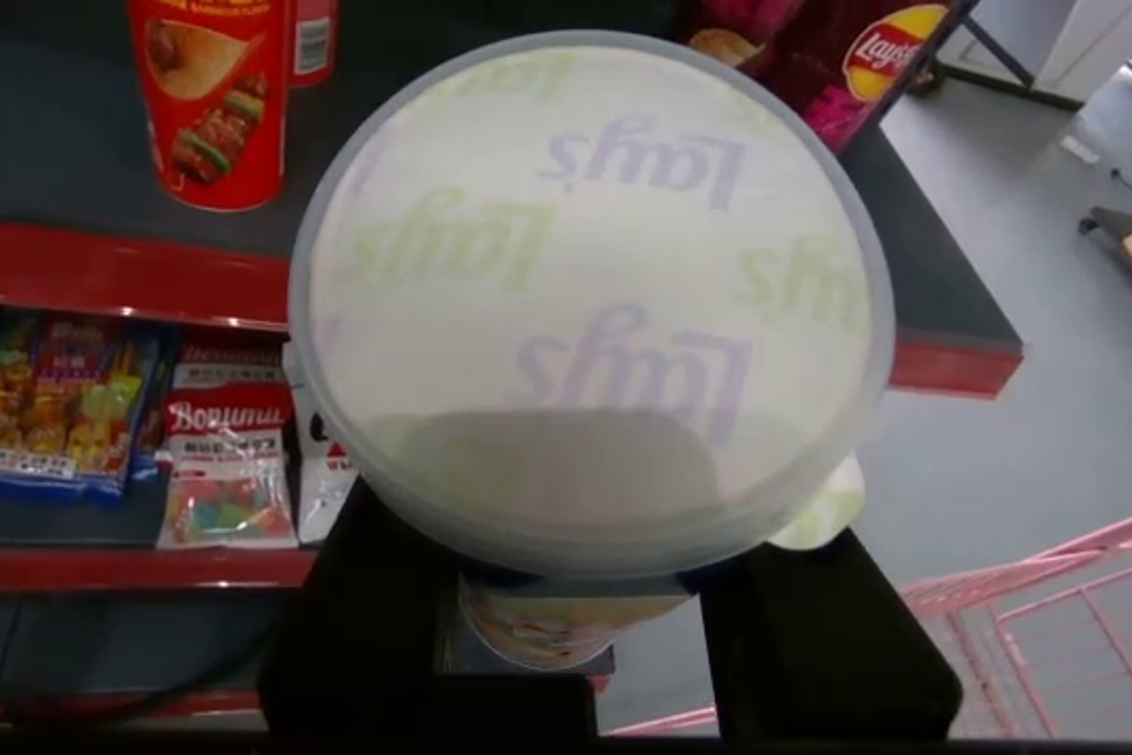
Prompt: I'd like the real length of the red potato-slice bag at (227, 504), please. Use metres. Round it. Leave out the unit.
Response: 0.16

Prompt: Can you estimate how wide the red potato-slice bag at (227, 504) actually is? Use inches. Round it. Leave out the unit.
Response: 4

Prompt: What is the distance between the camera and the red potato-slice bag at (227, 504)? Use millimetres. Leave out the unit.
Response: 690

